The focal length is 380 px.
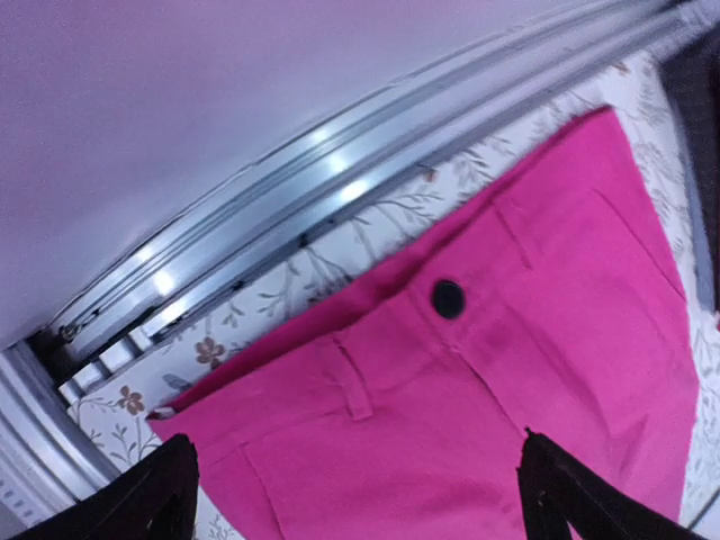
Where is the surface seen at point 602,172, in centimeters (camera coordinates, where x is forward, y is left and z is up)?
(22.0, -16.8, 6.3)

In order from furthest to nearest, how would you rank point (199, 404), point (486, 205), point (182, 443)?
point (486, 205)
point (199, 404)
point (182, 443)

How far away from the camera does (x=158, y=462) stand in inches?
2.92

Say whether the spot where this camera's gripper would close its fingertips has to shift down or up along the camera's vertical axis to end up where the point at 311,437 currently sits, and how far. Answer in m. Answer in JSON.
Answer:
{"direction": "down", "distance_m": 0.047}

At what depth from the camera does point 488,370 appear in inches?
8.31

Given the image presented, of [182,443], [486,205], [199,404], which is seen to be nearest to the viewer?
[182,443]

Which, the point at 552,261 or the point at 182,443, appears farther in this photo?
the point at 552,261

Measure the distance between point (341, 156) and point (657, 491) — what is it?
1.501 ft

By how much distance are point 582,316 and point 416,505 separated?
0.546 ft

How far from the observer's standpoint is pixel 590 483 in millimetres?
63

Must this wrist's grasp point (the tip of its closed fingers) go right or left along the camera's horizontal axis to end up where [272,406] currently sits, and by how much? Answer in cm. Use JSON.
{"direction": "left", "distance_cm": 4.6}

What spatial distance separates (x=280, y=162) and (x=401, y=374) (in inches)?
5.28

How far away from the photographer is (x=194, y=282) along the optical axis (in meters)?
0.21

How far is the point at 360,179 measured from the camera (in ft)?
0.69

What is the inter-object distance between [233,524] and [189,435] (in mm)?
79

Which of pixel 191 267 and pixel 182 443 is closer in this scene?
pixel 182 443

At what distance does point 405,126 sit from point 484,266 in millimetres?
92

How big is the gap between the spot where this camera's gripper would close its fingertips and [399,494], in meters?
0.16

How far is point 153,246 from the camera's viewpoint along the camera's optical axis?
20.0 cm

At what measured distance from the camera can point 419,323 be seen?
20.3 centimetres

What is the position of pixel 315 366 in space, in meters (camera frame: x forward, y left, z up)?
(0.197, 0.022, -0.053)

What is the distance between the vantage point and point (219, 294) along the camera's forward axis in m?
0.20

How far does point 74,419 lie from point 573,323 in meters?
0.33

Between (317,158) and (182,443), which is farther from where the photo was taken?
(317,158)

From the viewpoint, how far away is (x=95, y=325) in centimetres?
20.4

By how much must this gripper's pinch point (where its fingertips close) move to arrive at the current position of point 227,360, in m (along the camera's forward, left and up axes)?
(0.106, 0.072, -0.001)

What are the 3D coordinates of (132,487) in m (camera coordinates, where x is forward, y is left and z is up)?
(0.063, 0.048, -0.047)
